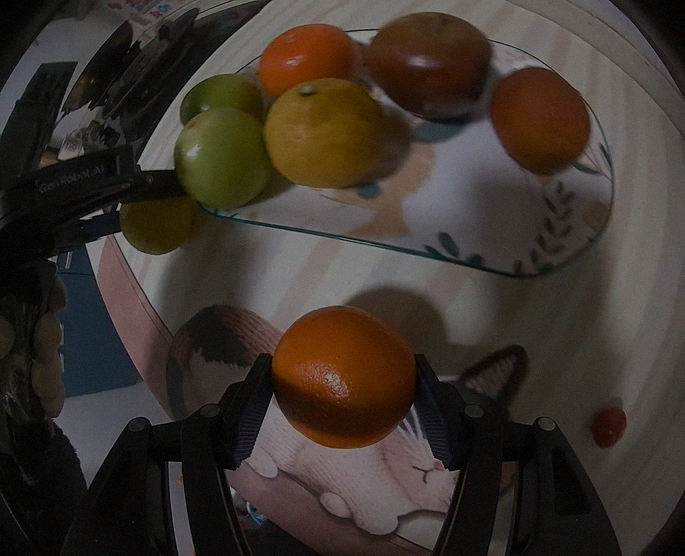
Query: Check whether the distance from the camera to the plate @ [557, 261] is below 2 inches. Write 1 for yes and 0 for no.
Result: 0
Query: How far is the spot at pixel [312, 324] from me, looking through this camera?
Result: That's 3.7 inches.
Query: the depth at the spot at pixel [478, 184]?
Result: Roughly 4.5 inches from the viewpoint.
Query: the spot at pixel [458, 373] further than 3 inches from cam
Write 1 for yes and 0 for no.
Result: 1
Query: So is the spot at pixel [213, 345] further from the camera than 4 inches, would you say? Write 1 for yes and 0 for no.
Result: 1
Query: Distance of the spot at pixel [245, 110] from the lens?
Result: The depth is 5.0 inches.
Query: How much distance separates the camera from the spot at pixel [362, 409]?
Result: Approximately 3.3 inches.
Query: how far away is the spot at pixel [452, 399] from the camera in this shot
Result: 3.1 inches or so.
